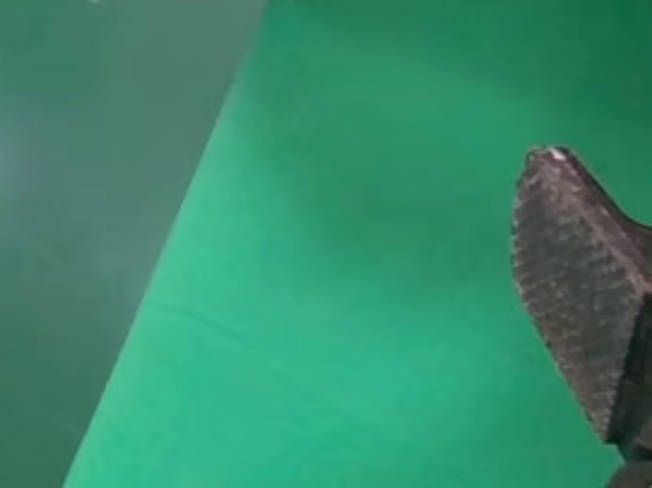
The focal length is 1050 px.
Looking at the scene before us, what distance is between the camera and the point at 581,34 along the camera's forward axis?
12.02 inches

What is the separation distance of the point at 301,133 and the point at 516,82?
0.221 feet

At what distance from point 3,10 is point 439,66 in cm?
121.4

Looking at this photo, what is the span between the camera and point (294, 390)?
13.10 inches

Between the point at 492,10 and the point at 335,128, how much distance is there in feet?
0.191

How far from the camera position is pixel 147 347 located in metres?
0.355

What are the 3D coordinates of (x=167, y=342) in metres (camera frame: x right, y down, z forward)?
(-0.054, 0.033, 0.352)

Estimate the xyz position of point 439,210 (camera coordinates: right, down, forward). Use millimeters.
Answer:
(31, -10, 318)

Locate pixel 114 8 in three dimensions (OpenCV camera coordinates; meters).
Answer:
(-0.275, -0.307, 1.322)

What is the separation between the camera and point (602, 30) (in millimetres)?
303

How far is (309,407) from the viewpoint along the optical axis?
1.084ft

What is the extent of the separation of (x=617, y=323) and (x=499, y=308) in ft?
0.561

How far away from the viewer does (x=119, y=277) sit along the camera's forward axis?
1.277 meters

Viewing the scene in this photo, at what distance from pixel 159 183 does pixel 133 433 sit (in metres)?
0.926

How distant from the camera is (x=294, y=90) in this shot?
1.111 feet

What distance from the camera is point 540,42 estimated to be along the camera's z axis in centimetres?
31.0

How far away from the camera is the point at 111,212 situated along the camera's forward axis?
1287mm

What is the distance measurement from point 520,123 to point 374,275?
0.202ft
